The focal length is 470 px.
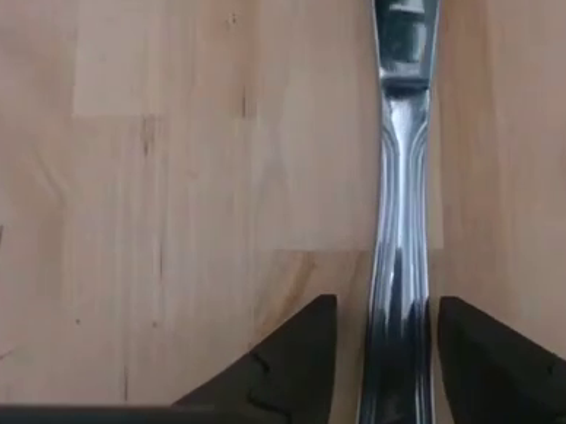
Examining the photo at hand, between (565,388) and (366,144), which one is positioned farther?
(366,144)

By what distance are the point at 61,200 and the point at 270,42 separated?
0.061 m

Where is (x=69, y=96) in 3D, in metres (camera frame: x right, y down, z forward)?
(-0.050, -0.027, 0.121)

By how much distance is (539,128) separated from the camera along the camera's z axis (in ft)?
0.350

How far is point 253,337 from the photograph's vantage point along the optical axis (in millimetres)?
106

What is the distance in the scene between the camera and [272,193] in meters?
0.109

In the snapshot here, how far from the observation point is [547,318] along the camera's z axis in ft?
0.323

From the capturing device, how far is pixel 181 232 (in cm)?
11.0

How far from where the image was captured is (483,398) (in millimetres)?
75

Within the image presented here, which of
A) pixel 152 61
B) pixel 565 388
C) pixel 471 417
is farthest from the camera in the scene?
pixel 152 61

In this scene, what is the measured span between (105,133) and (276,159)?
0.041m

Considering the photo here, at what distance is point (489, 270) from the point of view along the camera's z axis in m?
0.101

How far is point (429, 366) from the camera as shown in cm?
9.8

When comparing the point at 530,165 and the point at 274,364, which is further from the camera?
the point at 530,165

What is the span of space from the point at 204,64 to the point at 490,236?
0.255ft

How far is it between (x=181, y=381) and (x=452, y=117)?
86mm

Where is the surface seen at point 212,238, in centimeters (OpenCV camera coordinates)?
(-1.5, 0.6, 10.9)

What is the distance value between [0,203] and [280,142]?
66 millimetres

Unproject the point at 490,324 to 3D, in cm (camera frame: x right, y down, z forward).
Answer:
(3.9, 2.1, 8.3)

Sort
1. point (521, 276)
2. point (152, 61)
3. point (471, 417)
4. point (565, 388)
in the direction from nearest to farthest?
1. point (565, 388)
2. point (471, 417)
3. point (521, 276)
4. point (152, 61)

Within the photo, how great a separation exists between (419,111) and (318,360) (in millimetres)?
61

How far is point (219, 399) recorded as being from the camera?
6.0cm

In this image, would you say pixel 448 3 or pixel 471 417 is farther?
pixel 448 3
